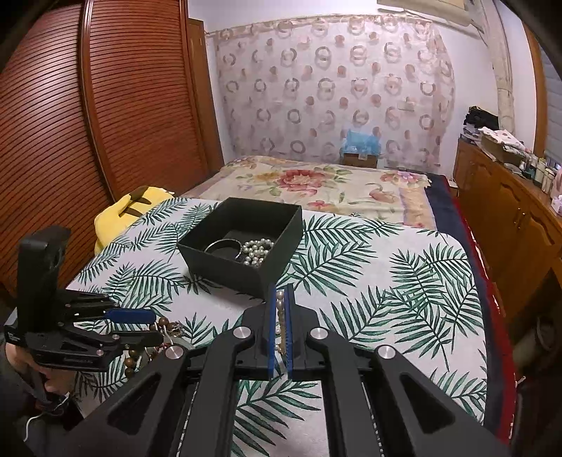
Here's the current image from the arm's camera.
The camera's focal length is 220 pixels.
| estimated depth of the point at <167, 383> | 50 millimetres |
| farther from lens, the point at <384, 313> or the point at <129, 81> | The point at <129, 81> |
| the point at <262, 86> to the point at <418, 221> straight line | 1876 millimetres |
